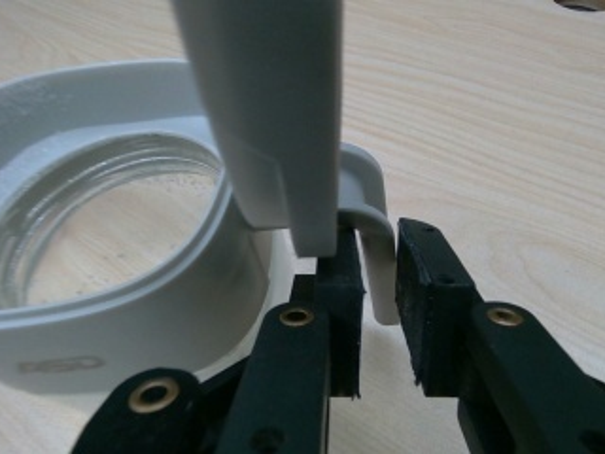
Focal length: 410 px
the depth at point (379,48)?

~0.291 m

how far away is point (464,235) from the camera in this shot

~0.187 m

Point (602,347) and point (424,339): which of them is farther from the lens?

point (602,347)

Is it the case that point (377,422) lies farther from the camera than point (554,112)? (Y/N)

N

